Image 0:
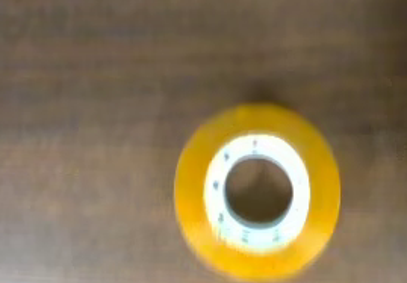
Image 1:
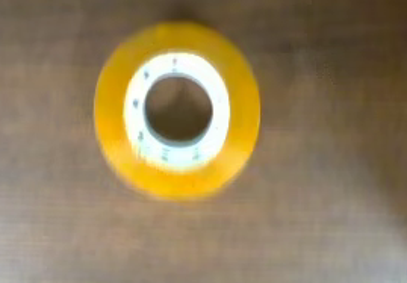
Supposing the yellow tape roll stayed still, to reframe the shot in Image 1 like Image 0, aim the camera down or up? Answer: up
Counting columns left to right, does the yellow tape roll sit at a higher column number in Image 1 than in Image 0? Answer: no
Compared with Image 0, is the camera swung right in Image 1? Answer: yes
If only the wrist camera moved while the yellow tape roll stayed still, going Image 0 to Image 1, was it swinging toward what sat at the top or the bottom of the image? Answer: the bottom
